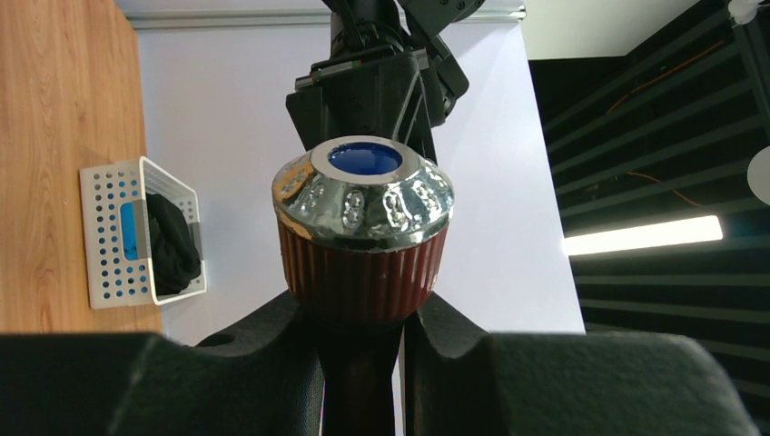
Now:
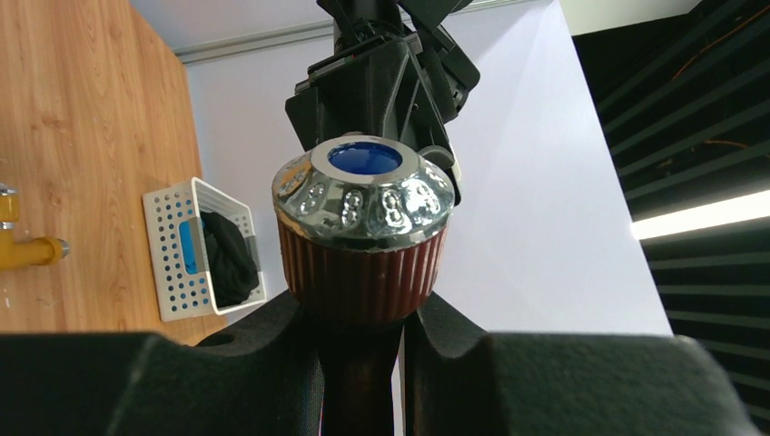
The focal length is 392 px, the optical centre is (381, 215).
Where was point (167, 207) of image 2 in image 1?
[108, 185]
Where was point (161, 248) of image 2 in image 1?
[97, 229]
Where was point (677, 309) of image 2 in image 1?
[590, 321]
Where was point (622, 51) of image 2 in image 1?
[567, 80]
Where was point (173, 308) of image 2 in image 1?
[106, 295]
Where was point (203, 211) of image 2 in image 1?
[148, 193]
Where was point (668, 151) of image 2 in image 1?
[597, 177]
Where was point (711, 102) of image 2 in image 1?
[636, 138]
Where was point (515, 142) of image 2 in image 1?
[469, 155]
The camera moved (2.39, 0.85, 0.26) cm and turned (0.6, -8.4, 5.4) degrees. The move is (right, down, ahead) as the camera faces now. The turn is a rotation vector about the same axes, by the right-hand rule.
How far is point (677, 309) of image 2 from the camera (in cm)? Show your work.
Same point in image 1: (590, 321)
Lens distortion: small
Corrected for the turn = (590, 321) rotated by (-0.6, 8.4, -5.4) degrees = (682, 311)
Parallax in x = 682 - 677 = 5 px, too small to triangulate
Estimated depth ≈ 231.9 cm
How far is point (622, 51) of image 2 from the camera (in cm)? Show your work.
Same point in image 1: (567, 80)
Lens distortion: small
Corrected for the turn = (567, 80) rotated by (-0.6, 8.4, -5.4) degrees = (627, 52)
Parallax in x = 627 - 622 = 5 px, too small to triangulate
Estimated depth ≈ 230.8 cm
